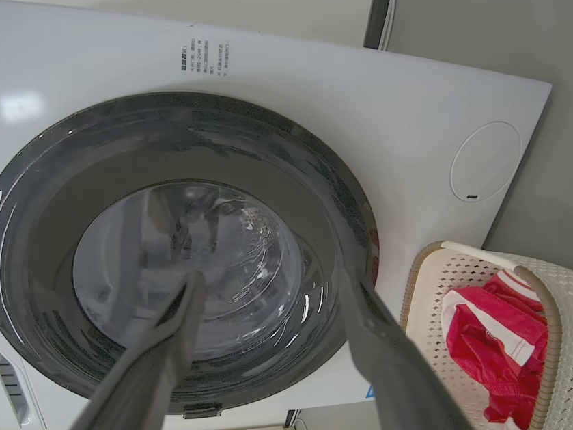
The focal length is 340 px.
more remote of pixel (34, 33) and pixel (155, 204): pixel (155, 204)
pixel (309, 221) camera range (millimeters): 434
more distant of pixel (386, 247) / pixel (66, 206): pixel (386, 247)
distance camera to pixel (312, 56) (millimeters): 392
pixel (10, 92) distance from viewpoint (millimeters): 328
